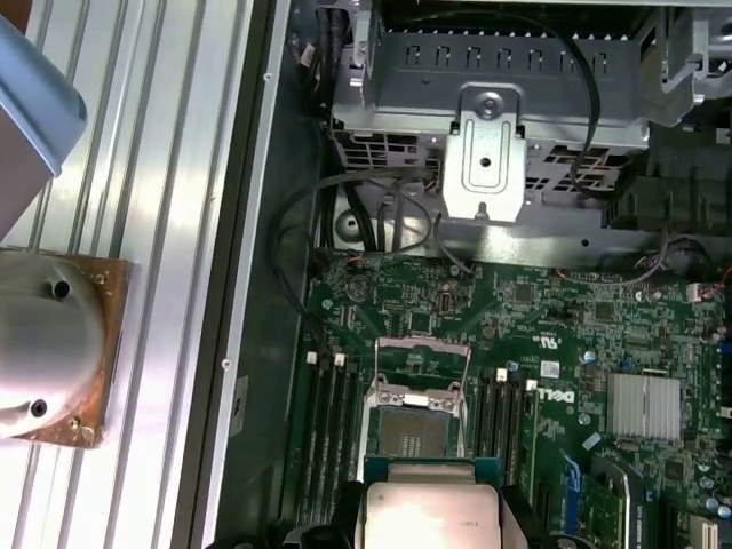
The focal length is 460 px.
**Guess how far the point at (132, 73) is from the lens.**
43.1cm

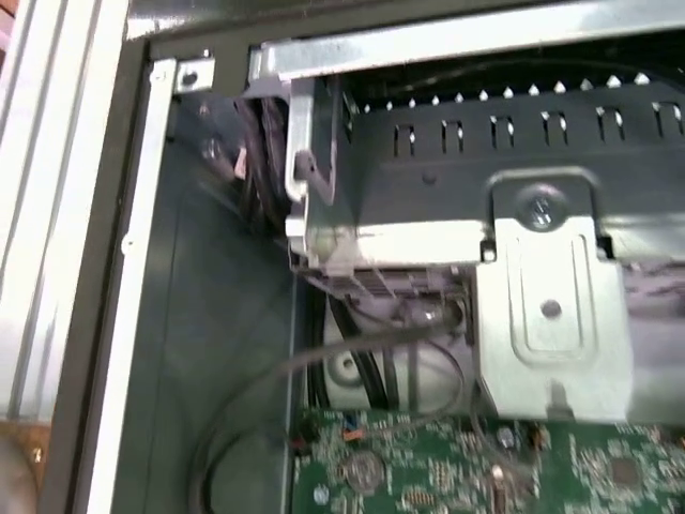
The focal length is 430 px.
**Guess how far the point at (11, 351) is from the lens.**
27.1cm

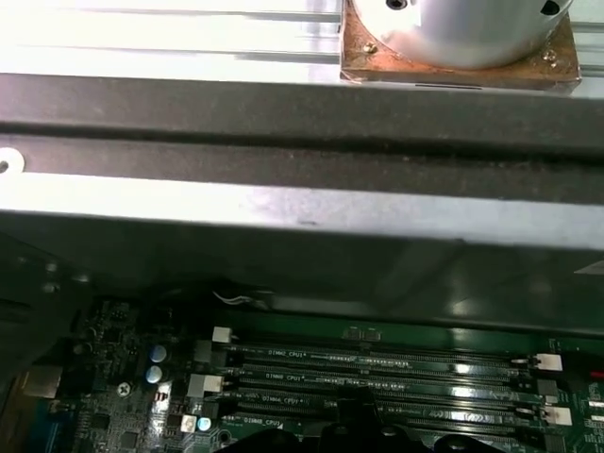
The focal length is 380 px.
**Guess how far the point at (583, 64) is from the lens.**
25.3cm

